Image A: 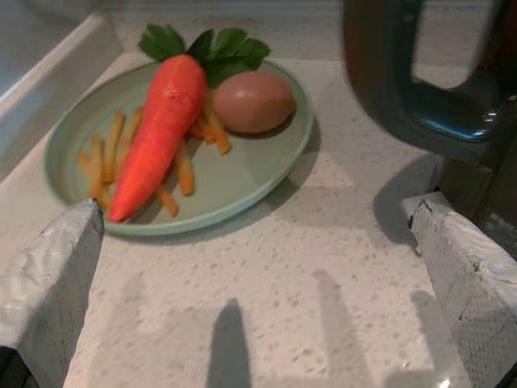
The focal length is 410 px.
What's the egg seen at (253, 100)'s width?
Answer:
0.059 meters.
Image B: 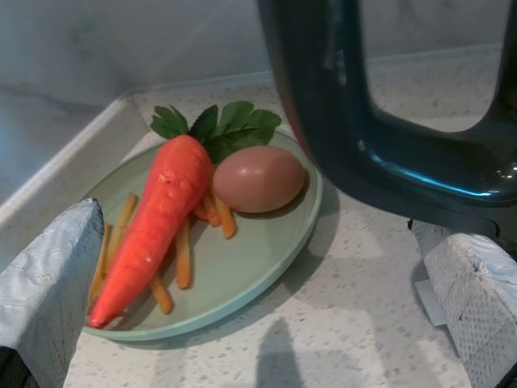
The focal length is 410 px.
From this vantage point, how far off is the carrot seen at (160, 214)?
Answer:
0.265 meters.
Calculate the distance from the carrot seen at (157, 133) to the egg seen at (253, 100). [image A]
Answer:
0.073 meters.
